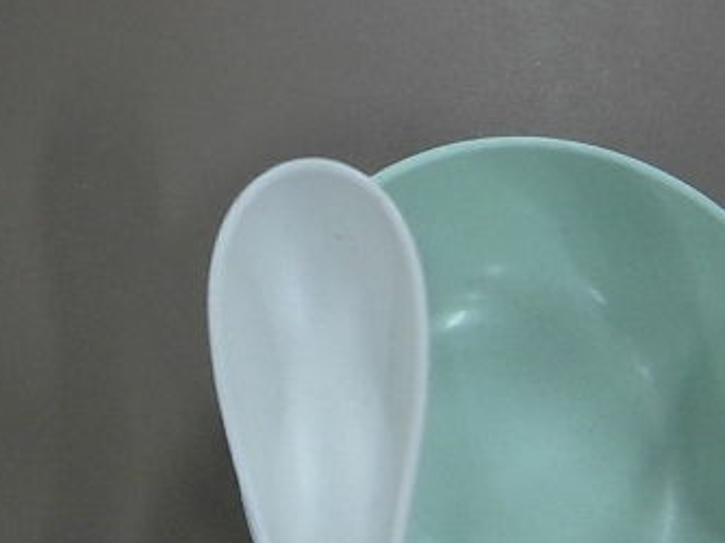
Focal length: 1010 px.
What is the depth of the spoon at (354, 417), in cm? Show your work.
Physical size ~ 3.4 cm
Edges: (225, 421), (425, 415)
Size in pixels = sqrt((425 - 225)**2 + (421 - 415)**2) = 200 px
Depth = focal length * physical size / size in pixels = 1010 * 3.4 / 200 = 17.2 cm
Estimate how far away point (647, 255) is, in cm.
24.8
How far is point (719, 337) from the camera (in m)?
0.243
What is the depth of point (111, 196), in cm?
28.9
